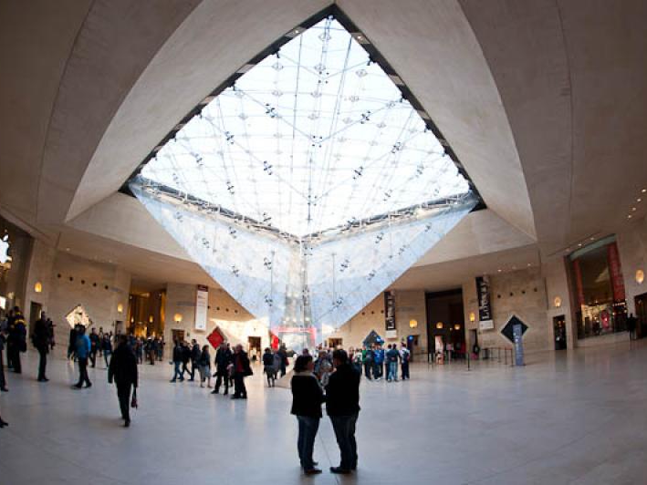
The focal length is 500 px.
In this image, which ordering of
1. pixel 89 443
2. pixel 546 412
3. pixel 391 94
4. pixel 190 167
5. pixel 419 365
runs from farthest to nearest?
pixel 419 365, pixel 190 167, pixel 391 94, pixel 546 412, pixel 89 443

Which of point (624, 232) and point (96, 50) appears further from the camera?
point (624, 232)

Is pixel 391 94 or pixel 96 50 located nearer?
pixel 96 50

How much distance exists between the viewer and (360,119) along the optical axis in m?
20.7

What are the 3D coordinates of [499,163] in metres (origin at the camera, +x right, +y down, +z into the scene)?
(6.21, -2.78, 17.42)

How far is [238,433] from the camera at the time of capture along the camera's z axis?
7019mm

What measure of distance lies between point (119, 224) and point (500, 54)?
19.2m

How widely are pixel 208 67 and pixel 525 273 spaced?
970 inches

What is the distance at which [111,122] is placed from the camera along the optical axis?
1341 centimetres

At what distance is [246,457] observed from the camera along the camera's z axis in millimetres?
5619

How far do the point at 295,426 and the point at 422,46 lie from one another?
10346 mm

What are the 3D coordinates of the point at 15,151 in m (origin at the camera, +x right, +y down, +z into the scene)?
(-8.77, -2.59, 14.48)

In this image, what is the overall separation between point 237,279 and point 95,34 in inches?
614

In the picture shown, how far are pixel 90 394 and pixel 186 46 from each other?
798cm

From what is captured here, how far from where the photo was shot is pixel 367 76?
1795 centimetres

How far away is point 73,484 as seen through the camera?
4313 mm

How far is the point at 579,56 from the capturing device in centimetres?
1078

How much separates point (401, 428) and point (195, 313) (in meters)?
30.7

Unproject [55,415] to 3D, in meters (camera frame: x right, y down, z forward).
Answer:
(-3.75, 2.42, 7.08)

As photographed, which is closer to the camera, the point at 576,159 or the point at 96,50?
the point at 96,50

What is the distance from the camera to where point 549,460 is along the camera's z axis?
4802 mm

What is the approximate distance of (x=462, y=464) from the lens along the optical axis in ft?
16.4

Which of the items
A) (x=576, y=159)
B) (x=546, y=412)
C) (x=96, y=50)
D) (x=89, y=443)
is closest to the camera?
(x=89, y=443)
